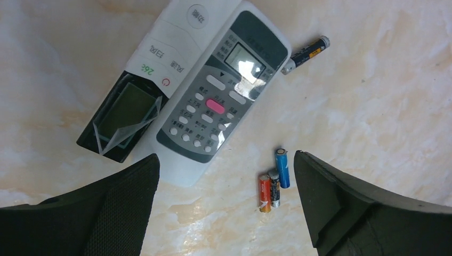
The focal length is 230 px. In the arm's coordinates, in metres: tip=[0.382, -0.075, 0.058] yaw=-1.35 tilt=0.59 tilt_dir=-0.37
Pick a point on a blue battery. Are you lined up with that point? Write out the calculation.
Blue battery: pixel (281, 152)
Spot straight below the gripper: (218, 142)
Error right in the image ≈ 0.064 m
Error up in the image ≈ -0.025 m
Image right, in the arm's axes = (cos(yaw), sin(yaw)) = (cos(-1.35), sin(-1.35)) = (0.219, -0.976)
Image up, in the arm's axes = (-sin(yaw), cos(yaw)) = (0.976, 0.219)
Move = error right × image right + error up × image up = 0.064 × (0.219, -0.976) + (-0.025) × (0.976, 0.219) = (-0.010, -0.068) m
New position = tip + move = (0.382, -0.075) + (-0.010, -0.068) = (0.372, -0.143) m
Distance to move = √((-0.010)² + (-0.068)²) = 0.069 m
Lined up (within 0.02 m)? 0.069 ≥ 0.02, so no
